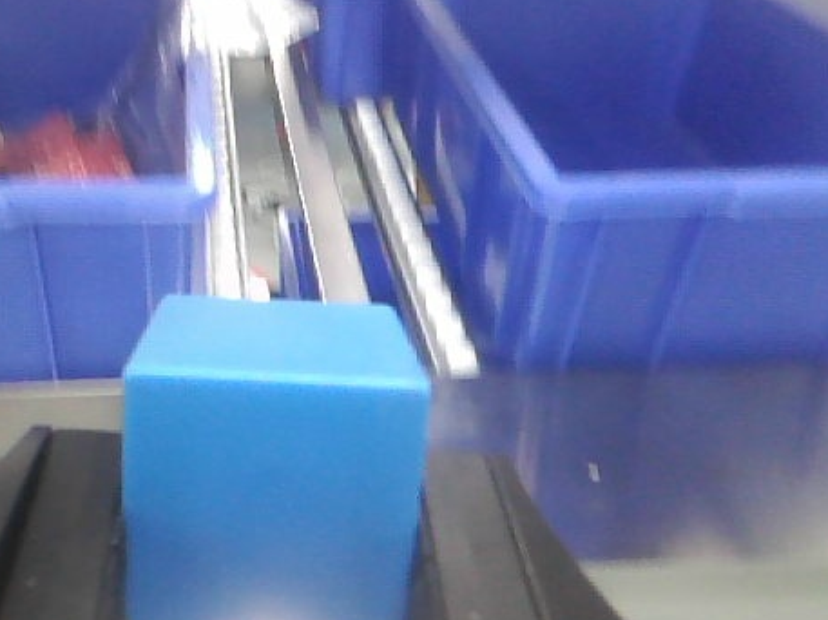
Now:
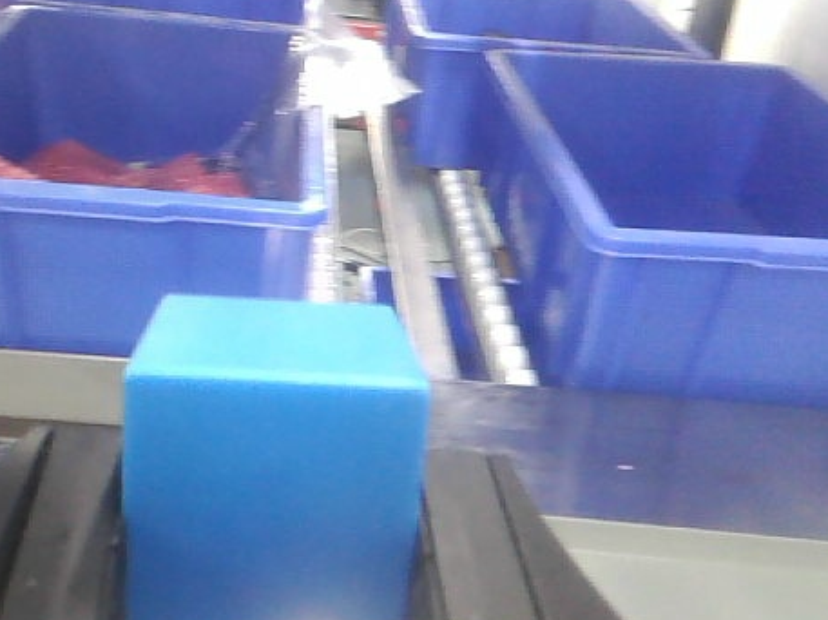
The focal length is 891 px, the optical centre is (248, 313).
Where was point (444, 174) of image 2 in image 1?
[355, 104]
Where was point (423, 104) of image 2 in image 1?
[327, 30]
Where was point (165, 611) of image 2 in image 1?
moved
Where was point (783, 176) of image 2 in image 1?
[727, 85]
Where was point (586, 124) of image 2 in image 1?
[509, 40]
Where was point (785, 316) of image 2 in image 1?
[760, 266]
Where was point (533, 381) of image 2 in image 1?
[477, 360]
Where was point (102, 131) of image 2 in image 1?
out of view
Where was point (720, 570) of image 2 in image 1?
[726, 612]
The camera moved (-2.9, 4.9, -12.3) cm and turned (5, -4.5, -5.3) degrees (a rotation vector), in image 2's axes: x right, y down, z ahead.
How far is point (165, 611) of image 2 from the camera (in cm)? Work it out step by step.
Match in image 1: it moved, so can't triangulate
Depth ~ 11.3 cm
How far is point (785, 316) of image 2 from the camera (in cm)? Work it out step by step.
Match in image 1: (760, 266)
Lens distortion: small
Without the rotation = (760, 266) rotated by (-5, 4.5, 5.3) degrees = (857, 397)
Parallax in y = 397 - 316 = 81 px
Pixels from centre = 397 - 313 = 84 px
Depth = (focal length * move down - pixels from centre * move ahead) / parallax = (891 * 4.9 - 84 * (-12.3)) / 81 = (4365.9 - (-1033.2)) / 81 = 5399.1 / 81 = 66.7 cm
